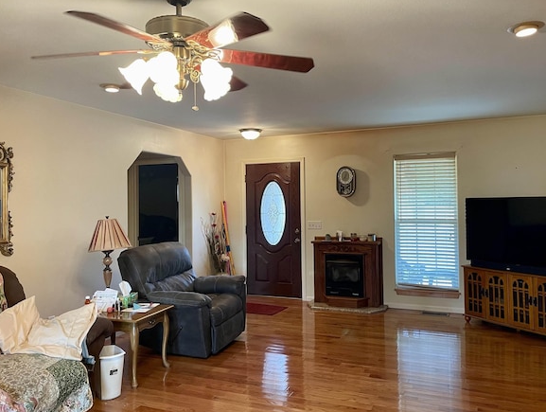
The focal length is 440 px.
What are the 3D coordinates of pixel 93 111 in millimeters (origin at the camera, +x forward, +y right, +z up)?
(4455, -1817, 957)

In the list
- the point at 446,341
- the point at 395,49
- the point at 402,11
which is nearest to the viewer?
the point at 402,11

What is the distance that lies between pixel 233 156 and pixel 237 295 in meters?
2.86

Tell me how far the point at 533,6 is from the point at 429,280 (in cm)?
406

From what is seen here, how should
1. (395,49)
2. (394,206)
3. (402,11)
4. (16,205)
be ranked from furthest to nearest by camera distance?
1. (394,206)
2. (16,205)
3. (395,49)
4. (402,11)

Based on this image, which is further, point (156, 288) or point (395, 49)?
point (156, 288)

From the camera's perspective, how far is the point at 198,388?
3339 mm

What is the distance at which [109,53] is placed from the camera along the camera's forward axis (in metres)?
2.05

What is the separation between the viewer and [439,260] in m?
5.61

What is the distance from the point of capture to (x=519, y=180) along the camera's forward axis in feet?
16.9

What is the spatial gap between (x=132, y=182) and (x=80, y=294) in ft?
8.61

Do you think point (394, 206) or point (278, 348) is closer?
point (278, 348)

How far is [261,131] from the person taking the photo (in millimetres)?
5955

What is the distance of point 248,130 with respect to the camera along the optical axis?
5.59m

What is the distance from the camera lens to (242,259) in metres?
6.77

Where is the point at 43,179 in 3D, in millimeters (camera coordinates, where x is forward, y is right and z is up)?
(3947, -2051, 237)

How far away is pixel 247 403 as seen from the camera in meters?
3.09

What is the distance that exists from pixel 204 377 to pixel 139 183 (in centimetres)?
378

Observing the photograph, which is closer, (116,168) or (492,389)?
(492,389)

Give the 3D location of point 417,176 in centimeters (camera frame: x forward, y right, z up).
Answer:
(573, 191, 39)

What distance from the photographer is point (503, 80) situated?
3580mm

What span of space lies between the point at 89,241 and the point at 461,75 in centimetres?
373

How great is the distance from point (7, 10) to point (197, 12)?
0.94m
